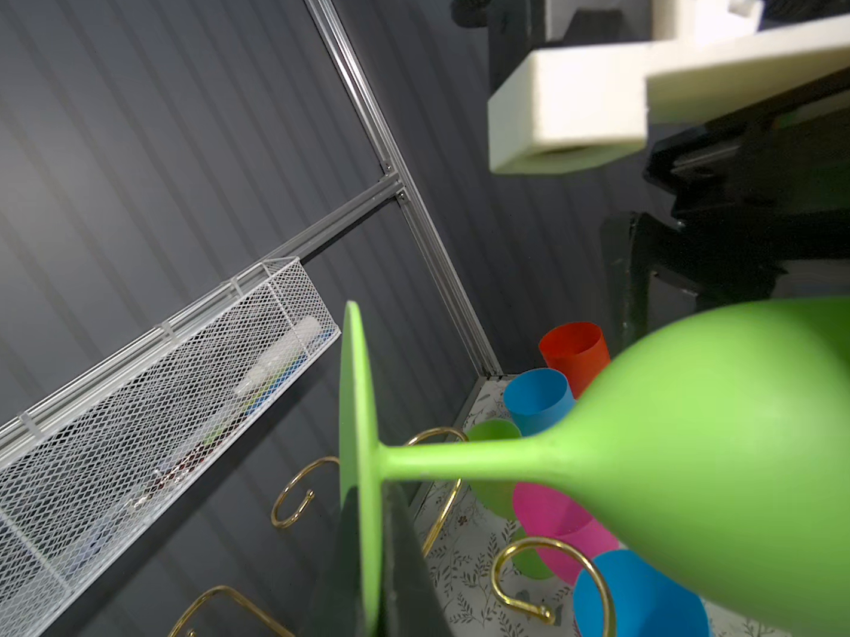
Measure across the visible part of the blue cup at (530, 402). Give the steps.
Physical span ≈ 8.0 cm
Edges: (510, 413), (568, 384)
Apparent span = √((568 - 510)² + (413 - 384)²) = 65 px
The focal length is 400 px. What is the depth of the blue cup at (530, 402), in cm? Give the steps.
Distance = focal length × physical span / apparent span = 400 × 8.0 / 65 = 49.2 cm
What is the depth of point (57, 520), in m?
0.316
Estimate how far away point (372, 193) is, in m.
0.757
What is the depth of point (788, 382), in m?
0.087
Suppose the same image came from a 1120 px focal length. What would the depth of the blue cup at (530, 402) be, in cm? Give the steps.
Distance = focal length × physical span / apparent span = 1120 × 8.0 / 65 = 137.8 cm
